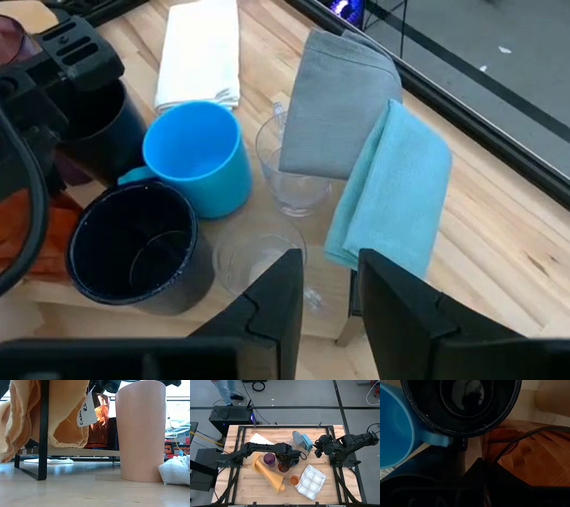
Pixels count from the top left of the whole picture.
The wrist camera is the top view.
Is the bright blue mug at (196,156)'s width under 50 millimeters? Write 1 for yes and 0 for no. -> 0
